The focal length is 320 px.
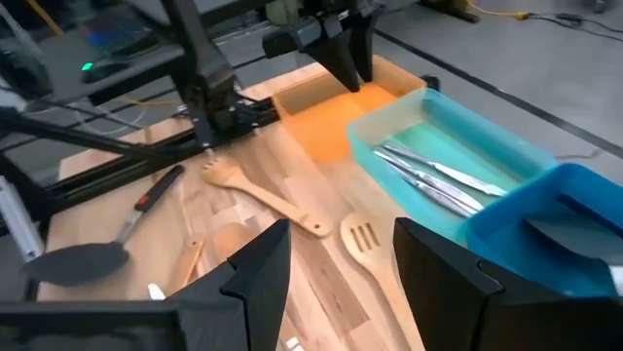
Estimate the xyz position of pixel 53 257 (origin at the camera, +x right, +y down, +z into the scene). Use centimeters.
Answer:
(-38.2, 11.8, 45.1)

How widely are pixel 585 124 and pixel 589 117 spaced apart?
0.246 ft

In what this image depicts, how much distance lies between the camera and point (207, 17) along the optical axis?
36.58 inches

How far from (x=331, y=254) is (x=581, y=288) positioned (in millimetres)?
296

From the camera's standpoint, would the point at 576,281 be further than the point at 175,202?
No

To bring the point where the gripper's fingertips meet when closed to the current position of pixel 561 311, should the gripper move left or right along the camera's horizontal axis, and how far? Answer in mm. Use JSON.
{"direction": "right", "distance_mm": 23}

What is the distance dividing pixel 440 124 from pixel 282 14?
10.725ft

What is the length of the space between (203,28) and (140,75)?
0.447 metres

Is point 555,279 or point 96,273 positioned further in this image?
point 96,273

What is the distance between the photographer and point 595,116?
1783 millimetres

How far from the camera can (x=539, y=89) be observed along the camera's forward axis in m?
2.034

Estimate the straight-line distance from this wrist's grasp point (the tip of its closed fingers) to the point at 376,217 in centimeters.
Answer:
37.2

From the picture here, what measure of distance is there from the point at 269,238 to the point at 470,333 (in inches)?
2.05

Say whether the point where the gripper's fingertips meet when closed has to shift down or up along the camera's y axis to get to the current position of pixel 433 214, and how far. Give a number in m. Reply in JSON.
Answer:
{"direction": "down", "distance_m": 0.032}

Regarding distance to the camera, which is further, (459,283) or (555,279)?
(555,279)

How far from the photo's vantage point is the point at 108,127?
2423mm

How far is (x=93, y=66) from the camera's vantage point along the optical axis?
84.8 centimetres

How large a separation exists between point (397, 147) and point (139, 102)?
2.770 metres

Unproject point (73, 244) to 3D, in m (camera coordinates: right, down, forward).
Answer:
(-0.405, 0.114, 0.518)

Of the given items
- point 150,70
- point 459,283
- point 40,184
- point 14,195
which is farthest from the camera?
point 150,70

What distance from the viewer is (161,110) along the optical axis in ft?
8.370

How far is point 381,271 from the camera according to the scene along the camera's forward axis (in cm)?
40.7

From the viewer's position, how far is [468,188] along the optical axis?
0.481 m

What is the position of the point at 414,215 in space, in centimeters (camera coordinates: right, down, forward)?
(14.0, 5.7, 45.2)

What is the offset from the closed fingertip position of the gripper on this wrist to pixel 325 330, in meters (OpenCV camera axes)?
(0.000, 0.163, 0.261)

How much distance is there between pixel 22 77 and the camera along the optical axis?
2.885 metres

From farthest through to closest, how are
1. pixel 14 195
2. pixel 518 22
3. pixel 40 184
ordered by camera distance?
pixel 518 22, pixel 40 184, pixel 14 195
